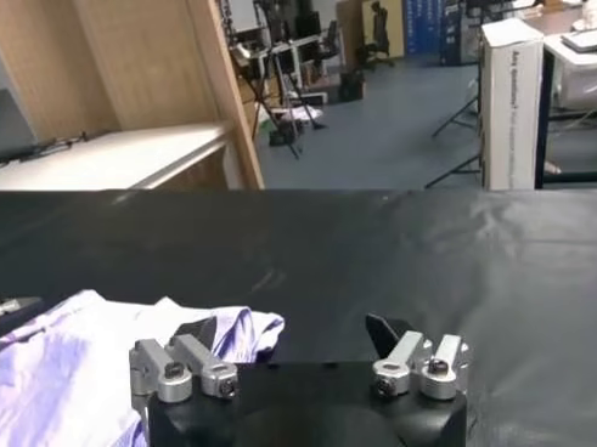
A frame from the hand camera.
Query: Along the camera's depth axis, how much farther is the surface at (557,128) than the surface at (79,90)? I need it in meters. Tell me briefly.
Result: About 1.01 m.
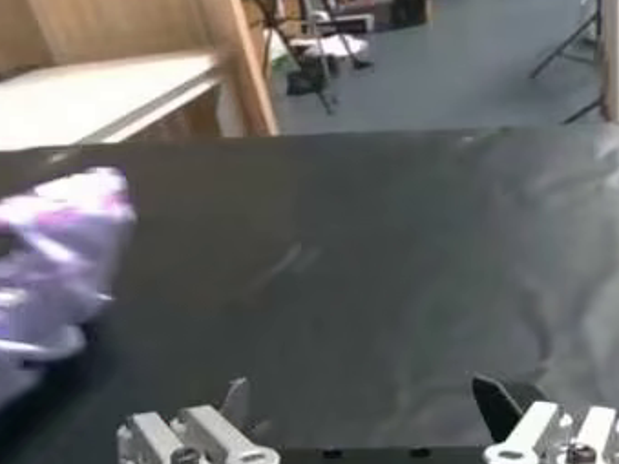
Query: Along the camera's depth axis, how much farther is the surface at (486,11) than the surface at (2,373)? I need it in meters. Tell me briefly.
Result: About 4.52 m.
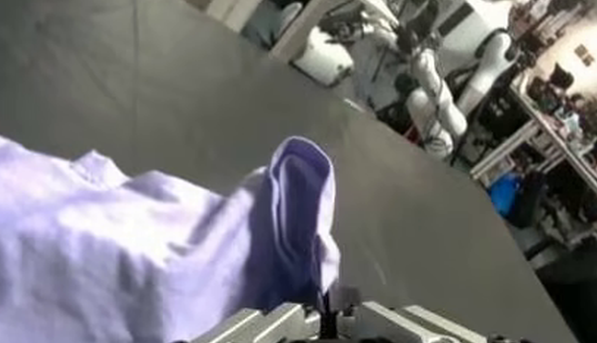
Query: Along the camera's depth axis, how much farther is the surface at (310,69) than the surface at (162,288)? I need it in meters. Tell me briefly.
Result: About 2.72 m.
